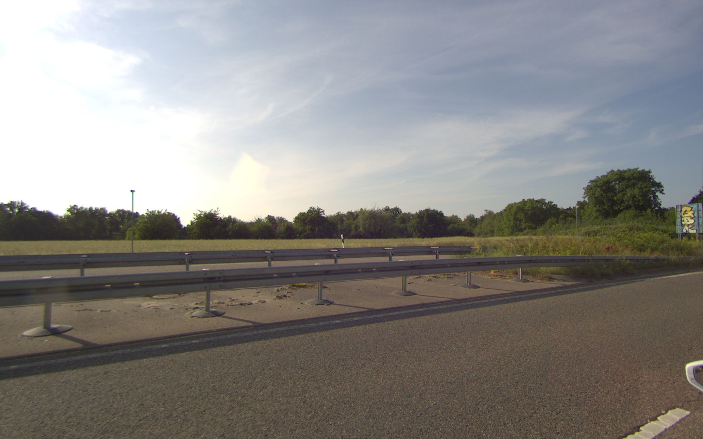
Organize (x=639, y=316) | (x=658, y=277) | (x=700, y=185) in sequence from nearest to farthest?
1. (x=639, y=316)
2. (x=658, y=277)
3. (x=700, y=185)

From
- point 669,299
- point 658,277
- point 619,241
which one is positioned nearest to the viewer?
point 669,299

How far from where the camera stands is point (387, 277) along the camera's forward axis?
9395mm

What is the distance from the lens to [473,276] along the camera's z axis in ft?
31.7

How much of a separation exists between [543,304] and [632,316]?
4.16 feet

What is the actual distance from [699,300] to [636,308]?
207cm

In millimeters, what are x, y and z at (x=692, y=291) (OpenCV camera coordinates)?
(7458, 1471, 7951)

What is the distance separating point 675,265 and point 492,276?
8410 millimetres

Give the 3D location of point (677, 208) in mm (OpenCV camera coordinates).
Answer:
(44931, -1863, 50070)

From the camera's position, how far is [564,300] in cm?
691

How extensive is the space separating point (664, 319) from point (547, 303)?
5.38 feet

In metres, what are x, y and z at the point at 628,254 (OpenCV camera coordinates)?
(9.59, 1.10, 12.58)

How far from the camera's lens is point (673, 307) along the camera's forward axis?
21.2 feet

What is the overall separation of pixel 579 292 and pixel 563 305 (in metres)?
1.70

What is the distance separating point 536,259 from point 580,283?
1188 mm

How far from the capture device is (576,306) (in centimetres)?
646

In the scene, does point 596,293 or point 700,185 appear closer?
point 596,293

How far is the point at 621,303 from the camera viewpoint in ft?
22.3

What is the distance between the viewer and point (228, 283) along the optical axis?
221 inches

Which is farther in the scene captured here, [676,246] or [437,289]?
[676,246]

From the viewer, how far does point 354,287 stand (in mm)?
8010

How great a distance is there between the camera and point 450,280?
8.98 m
